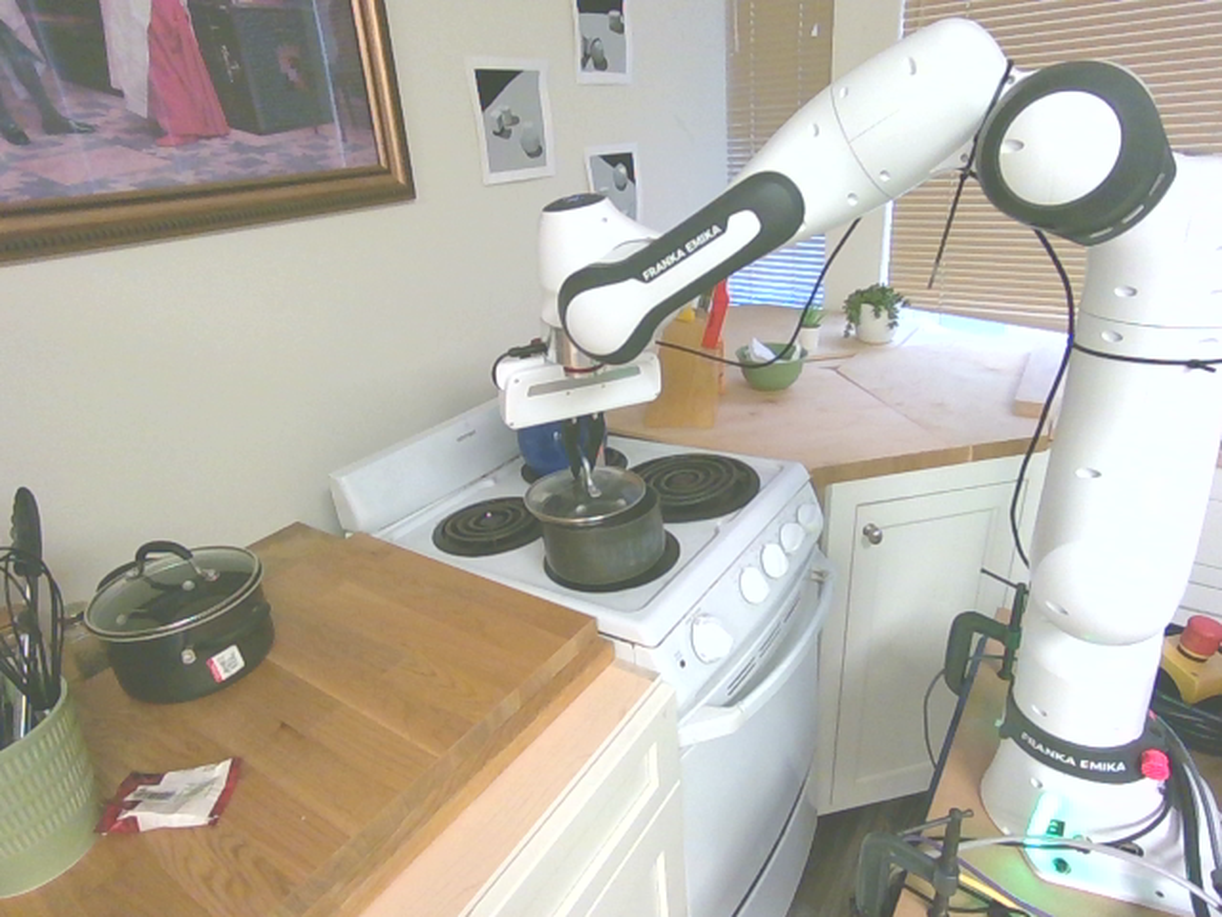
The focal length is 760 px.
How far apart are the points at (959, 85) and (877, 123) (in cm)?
5.9
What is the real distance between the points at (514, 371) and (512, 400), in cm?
3.5
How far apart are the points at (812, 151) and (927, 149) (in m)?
0.086
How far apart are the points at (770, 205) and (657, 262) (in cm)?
10.7
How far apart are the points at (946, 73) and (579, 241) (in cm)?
36.2
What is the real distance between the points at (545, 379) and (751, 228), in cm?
32.8
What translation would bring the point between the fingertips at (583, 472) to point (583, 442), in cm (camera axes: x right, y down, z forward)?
0.1, -3.9, -2.5
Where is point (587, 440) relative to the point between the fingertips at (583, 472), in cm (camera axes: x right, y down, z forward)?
0.6, -4.1, -3.8
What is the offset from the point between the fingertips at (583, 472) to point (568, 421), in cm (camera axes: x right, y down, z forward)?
-1.6, -6.4, -6.3
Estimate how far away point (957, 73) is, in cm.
54.9
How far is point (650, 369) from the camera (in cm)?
91.5
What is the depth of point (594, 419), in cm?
93.7
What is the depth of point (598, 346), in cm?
71.6
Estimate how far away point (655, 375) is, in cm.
92.1
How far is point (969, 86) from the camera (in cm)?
55.0
